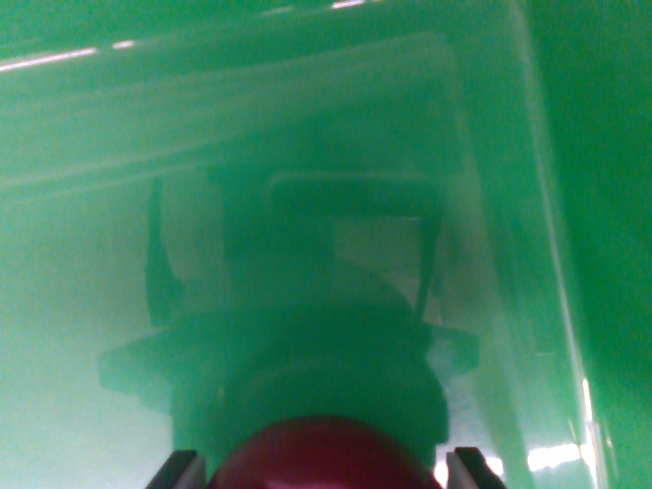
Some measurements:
(1) What depth does the camera see point 577,446 at?
a: 16 cm b: 11 cm c: 23 cm d: 8 cm
Solution: a
(2) From where this photo was taken, how far away is point 287,37?
a: 32 cm b: 68 cm c: 15 cm
Solution: c
(3) Guess how far point 269,51 is from the lens.
a: 15 cm b: 24 cm
Solution: a
(4) Point 288,203 — depth?
a: 31 cm b: 15 cm
Solution: b
(5) What distance is point 96,470 from the camera at?
a: 4 cm b: 7 cm c: 15 cm
Solution: c
(6) Checking: how far is point 425,308 from my camera right now?
a: 31 cm b: 16 cm c: 8 cm
Solution: b
(7) What distance separates point 476,364 from the camera?
a: 10 cm b: 16 cm
Solution: b
